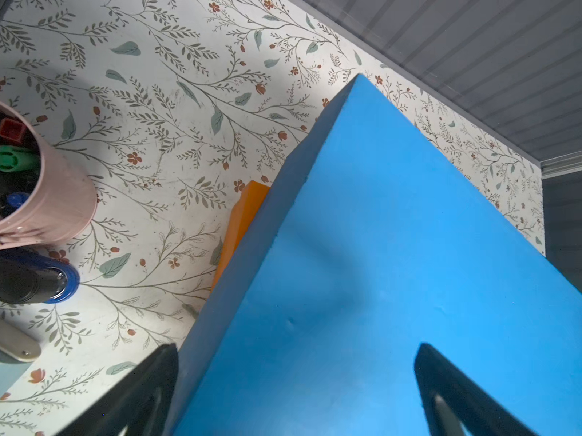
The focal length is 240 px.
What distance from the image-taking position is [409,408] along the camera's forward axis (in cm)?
13.5

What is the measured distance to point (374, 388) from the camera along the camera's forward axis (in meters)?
0.134

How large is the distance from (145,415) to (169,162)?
284 mm

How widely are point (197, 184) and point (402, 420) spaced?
0.982 ft

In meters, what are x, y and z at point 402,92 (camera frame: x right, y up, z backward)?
(0.231, 0.243, -0.505)

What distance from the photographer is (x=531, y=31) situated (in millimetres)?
429

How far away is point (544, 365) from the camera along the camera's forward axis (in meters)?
0.171

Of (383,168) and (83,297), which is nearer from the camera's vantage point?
(383,168)

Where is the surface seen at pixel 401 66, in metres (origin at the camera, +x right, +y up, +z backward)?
(0.249, 0.320, -0.546)

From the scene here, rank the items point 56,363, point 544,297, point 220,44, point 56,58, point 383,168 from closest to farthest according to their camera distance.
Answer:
point 383,168, point 544,297, point 56,363, point 56,58, point 220,44

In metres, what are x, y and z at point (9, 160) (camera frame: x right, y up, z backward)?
(-0.168, 0.032, -0.148)

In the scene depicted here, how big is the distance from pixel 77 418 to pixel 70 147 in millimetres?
310

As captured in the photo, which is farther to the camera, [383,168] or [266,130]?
[266,130]

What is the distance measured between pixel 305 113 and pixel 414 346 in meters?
0.353

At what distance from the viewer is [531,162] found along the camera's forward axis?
2.244ft

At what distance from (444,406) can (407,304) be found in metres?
0.071

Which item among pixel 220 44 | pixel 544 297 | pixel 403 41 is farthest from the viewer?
pixel 403 41

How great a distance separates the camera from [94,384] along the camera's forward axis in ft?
0.832

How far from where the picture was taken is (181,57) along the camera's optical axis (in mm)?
335

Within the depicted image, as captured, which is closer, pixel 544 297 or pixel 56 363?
pixel 544 297

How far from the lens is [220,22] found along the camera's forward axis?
365mm

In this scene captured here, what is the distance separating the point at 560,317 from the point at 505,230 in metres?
0.082

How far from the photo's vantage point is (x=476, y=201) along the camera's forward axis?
0.576 feet
